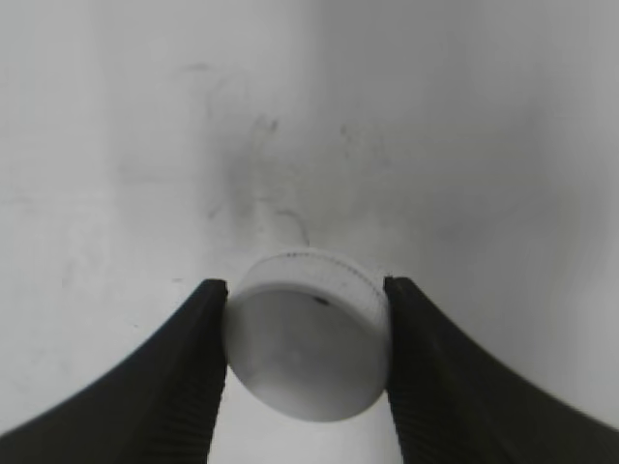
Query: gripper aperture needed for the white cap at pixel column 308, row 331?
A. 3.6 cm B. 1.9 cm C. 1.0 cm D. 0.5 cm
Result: A. 3.6 cm
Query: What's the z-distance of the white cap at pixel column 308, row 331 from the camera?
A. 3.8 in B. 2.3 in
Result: A. 3.8 in
